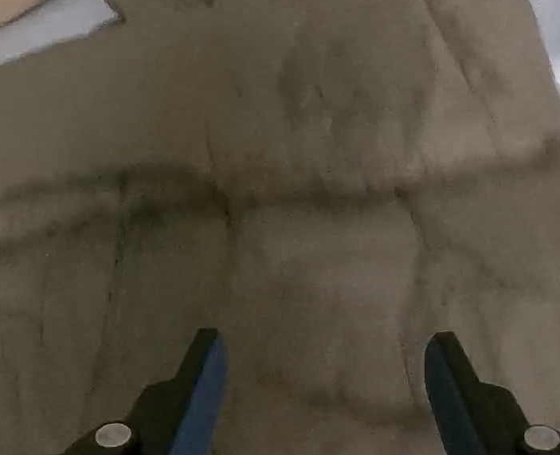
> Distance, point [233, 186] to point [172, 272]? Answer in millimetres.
approximately 56 millimeters
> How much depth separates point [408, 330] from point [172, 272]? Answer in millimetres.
approximately 57 millimeters
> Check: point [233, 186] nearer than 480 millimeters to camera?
yes
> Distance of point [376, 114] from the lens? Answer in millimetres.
approximately 231 millimeters
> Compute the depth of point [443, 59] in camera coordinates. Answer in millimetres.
approximately 263 millimeters
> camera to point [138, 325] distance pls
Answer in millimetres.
approximately 244 millimeters
